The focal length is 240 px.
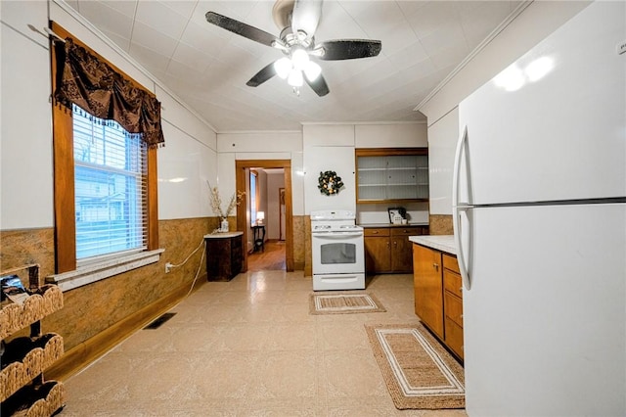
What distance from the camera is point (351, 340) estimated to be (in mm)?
2084

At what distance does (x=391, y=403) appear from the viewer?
1.41 meters

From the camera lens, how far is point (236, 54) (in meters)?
2.21

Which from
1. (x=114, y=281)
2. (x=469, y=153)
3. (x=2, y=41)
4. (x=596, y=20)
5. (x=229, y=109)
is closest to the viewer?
(x=596, y=20)

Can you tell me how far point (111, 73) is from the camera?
199cm

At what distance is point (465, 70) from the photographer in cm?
244

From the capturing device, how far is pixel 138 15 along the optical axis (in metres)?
1.76

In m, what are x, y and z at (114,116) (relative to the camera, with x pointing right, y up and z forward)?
(-1.66, 0.77, 1.99)

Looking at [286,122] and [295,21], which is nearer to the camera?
[295,21]

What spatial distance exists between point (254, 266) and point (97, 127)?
11.9 ft

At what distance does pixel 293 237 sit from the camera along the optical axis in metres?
4.60

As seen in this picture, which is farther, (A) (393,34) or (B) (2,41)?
(A) (393,34)

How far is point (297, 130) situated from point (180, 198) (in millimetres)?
2449

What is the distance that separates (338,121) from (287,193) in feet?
5.35

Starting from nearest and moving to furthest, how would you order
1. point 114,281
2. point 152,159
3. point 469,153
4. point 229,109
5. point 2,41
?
point 469,153 → point 2,41 → point 114,281 → point 152,159 → point 229,109

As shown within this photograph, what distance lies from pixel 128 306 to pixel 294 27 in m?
2.74

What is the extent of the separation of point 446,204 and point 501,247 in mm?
2040

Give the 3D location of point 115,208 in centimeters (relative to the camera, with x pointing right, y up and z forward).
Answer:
(-182, 0, 218)

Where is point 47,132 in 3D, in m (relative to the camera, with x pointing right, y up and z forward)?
(-1.71, 0.49, 1.53)

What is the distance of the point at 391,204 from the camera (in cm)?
457

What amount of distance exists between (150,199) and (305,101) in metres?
2.26

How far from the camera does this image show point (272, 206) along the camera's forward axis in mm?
8930

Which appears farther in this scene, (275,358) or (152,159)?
(152,159)
